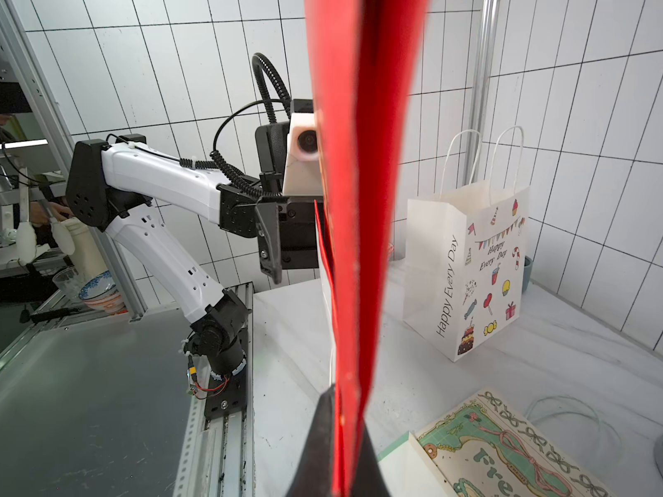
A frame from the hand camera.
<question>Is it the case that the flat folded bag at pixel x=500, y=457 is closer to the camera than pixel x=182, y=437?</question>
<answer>Yep</answer>
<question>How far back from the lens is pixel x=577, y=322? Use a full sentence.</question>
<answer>In camera coordinates, pixel x=577, y=322 has a depth of 56.0 centimetres.</answer>
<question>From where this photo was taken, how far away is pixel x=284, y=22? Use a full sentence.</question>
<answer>Measured from the camera, pixel x=284, y=22 is 59.8 centimetres away.</answer>
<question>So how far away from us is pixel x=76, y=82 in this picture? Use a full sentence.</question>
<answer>The camera sees pixel x=76, y=82 at a depth of 55.1 centimetres.</answer>
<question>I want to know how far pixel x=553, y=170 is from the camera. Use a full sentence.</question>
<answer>Measured from the camera, pixel x=553, y=170 is 62.2 centimetres away.</answer>
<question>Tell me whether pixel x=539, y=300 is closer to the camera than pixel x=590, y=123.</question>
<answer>Nope</answer>
